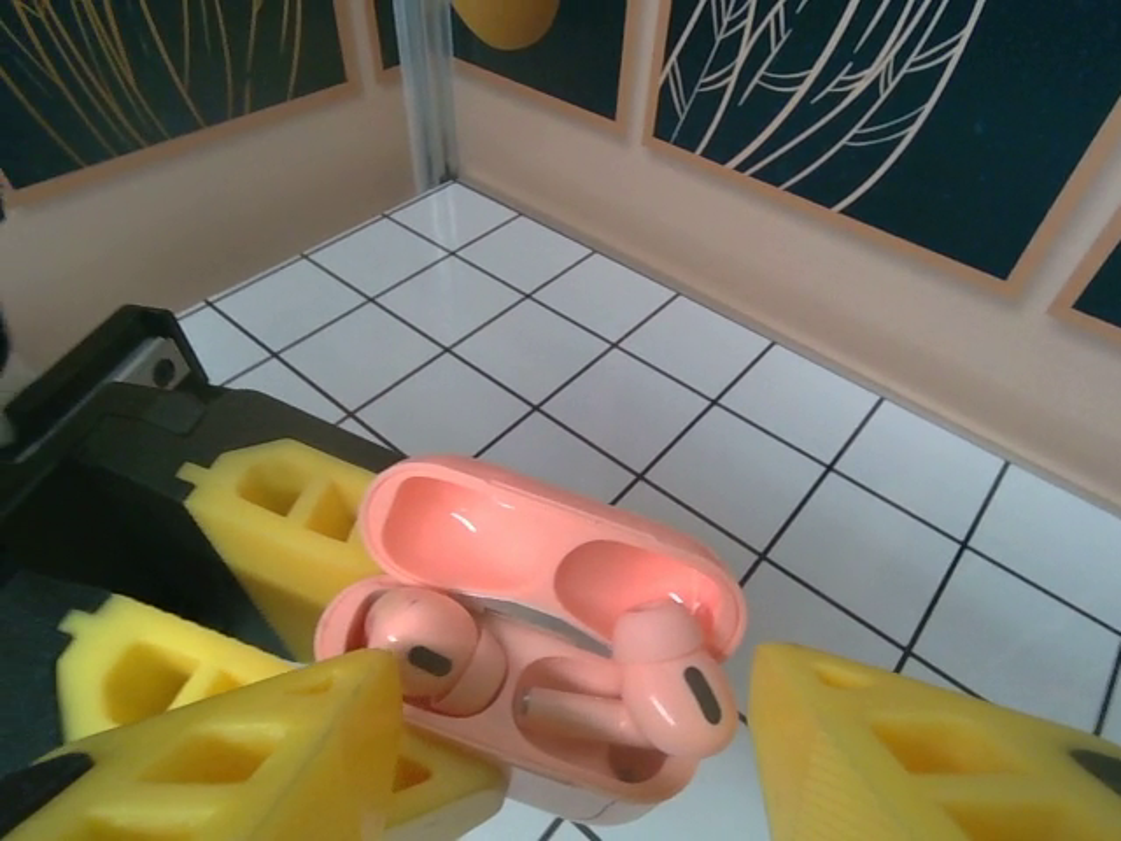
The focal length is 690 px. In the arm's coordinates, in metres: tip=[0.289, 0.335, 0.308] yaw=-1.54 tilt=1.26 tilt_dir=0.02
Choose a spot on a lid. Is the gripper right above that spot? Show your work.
Lid: pixel (468, 526)
Where the gripper would land: (573, 703)
Offset right in the image ≈ -0.015 m
Offset up in the image ≈ 0.020 m
Image right, in the arm's axes = (cos(yaw), sin(yaw)) = (cos(-1.54), sin(-1.54)) = (0.031, -1.000)
Image up, in the arm's axes = (-sin(yaw), cos(yaw)) = (1.000, 0.031)
Move = offset right × image right + offset up × image up = -0.015 × (0.031, -1.000) + 0.020 × (1.000, 0.031) = (0.020, 0.016) m
New position = tip + move = (0.289, 0.335) + (0.020, 0.016) = (0.309, 0.351) m
Distance to move = √(0.020² + 0.016²) = 0.026 m
Lined up (within 0.02 m)? 0.026 ≥ 0.02, so no
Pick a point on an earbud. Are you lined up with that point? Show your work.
Earbud: pixel (675, 705)
Where the gripper would land: (573, 703)
Offset right in the image ≈ 0.013 m
Offset up in the image ≈ -0.002 m
Image right, in the arm's axes = (cos(yaw), sin(yaw)) = (cos(-1.54), sin(-1.54)) = (0.031, -1.000)
Image up, in the arm's axes = (-sin(yaw), cos(yaw)) = (1.000, 0.031)
Move = offset right × image right + offset up × image up = 0.013 × (0.031, -1.000) + (-0.002) × (1.000, 0.031) = (-0.002, -0.013) m
New position = tip + move = (0.289, 0.335) + (-0.002, -0.013) = (0.287, 0.322) m
Distance to move = √((-0.002)² + (-0.013)²) = 0.013 m
Lined up (within 0.02 m)? 0.013 < 0.02, so yes
